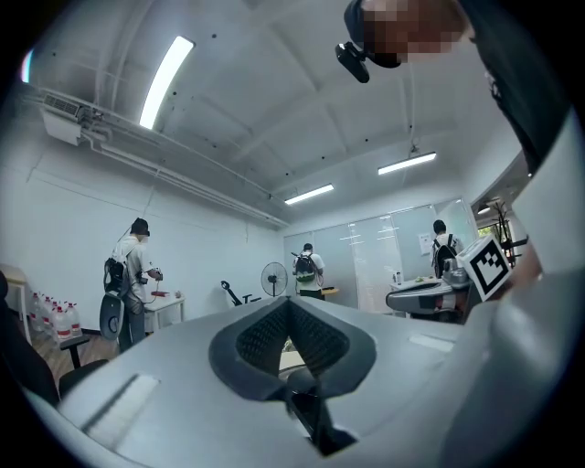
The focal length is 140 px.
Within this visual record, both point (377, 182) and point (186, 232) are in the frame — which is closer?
point (186, 232)

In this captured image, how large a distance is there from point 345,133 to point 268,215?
2794 millimetres

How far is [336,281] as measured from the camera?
355.2 cm

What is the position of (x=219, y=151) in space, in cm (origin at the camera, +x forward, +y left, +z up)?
(264.4, 159.7, 182.5)

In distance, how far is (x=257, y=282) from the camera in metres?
3.68

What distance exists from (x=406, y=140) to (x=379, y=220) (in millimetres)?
2056

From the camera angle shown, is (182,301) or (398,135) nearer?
(182,301)

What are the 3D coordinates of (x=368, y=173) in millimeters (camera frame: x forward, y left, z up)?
(3474, -2244, 1695)

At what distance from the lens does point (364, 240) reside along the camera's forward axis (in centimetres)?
339.9

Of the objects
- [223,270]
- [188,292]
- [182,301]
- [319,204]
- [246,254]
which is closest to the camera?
[182,301]

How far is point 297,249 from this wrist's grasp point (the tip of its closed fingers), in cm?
437.7

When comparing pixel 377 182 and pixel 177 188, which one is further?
pixel 377 182

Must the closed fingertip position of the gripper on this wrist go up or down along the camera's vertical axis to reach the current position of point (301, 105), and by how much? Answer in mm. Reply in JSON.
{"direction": "up", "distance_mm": 2192}

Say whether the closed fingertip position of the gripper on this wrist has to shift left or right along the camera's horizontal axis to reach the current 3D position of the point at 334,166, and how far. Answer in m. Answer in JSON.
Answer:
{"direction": "right", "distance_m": 1.042}

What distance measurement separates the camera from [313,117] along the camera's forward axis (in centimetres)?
215.5

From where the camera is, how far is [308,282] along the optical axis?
210.6 centimetres

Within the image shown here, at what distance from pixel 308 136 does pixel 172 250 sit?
3564 mm

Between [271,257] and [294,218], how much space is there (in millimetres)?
1572

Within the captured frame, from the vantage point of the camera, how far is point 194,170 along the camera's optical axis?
2.64 meters

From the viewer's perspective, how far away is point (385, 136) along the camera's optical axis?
94.53 inches

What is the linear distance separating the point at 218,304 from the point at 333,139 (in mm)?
4447

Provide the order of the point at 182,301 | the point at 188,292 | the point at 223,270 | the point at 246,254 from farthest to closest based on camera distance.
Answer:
1. the point at 246,254
2. the point at 223,270
3. the point at 188,292
4. the point at 182,301

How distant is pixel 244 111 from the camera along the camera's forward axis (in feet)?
6.23

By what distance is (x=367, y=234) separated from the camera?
337.6cm

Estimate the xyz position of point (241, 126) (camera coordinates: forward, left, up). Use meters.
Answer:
(2.183, 0.940, 2.032)

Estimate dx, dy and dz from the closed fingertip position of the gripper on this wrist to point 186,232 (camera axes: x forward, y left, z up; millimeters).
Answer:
(2290, 2129, 41)

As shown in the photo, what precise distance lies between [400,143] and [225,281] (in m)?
4.91
